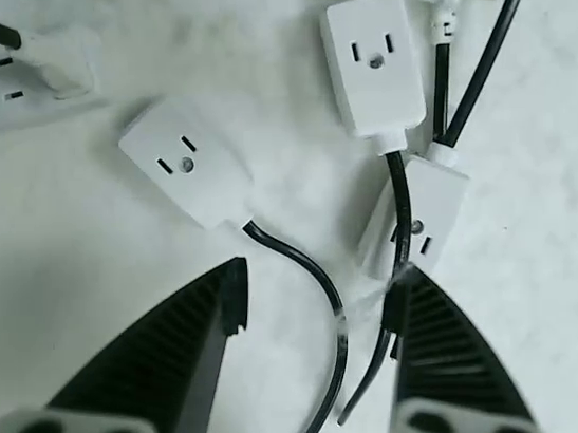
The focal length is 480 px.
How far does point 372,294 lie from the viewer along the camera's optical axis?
0.679ft

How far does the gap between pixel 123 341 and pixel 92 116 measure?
122 mm

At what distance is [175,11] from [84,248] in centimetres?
10.4

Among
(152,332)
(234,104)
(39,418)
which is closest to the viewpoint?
(39,418)

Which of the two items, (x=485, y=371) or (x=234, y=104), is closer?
(x=485, y=371)

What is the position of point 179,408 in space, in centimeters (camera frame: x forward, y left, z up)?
(8.3, 1.9, -3.3)

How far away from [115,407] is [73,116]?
0.14 metres

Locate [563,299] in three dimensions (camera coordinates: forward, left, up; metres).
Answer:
(0.211, -0.116, -0.035)

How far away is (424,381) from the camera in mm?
88

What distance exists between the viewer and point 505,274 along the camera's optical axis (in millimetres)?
208

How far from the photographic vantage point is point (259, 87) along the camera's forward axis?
0.630ft

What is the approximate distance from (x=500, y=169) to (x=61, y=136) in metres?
0.18

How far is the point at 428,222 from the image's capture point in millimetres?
183

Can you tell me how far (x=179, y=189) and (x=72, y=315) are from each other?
0.08m

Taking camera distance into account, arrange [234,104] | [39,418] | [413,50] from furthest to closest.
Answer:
1. [234,104]
2. [413,50]
3. [39,418]

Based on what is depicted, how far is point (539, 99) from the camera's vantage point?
198 millimetres

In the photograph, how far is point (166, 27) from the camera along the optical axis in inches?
7.36

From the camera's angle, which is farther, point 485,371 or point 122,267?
point 122,267

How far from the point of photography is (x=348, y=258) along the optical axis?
0.20 m

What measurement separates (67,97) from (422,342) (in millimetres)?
162

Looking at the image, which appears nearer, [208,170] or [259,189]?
[208,170]

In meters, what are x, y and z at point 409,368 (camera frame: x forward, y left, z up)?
(0.091, -0.022, -0.028)

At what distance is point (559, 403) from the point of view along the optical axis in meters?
0.22
